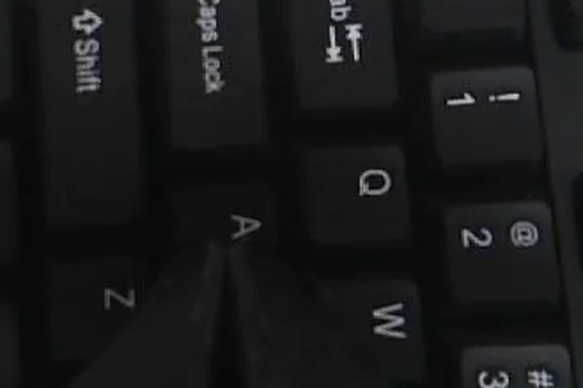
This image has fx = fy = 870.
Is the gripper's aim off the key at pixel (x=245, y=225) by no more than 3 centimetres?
yes
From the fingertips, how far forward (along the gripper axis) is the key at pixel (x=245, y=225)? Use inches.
0.5 inches
